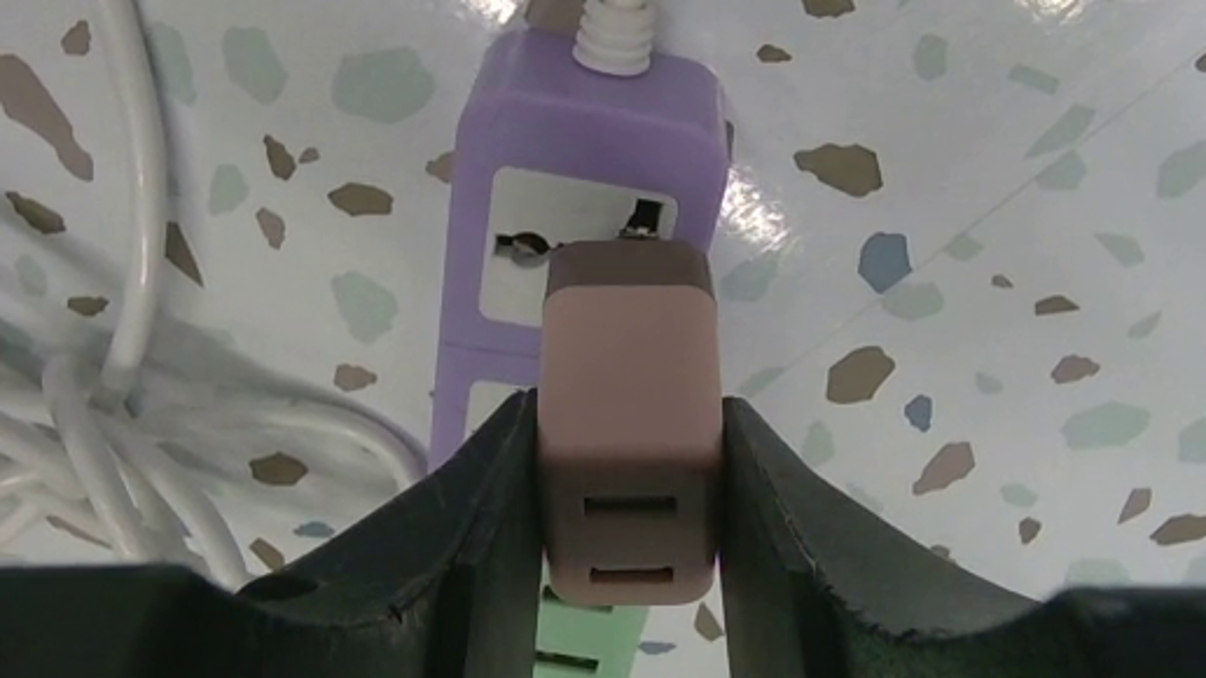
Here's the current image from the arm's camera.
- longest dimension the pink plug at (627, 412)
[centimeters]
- 5.7 centimeters.
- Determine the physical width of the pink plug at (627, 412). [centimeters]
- 2.5 centimeters.
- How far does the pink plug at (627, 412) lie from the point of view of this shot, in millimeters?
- 128 millimeters.
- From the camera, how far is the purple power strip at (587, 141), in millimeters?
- 158 millimeters.
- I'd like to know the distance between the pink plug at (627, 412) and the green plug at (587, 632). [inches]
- 2.2 inches.
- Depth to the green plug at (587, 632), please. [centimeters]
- 16.3 centimeters.
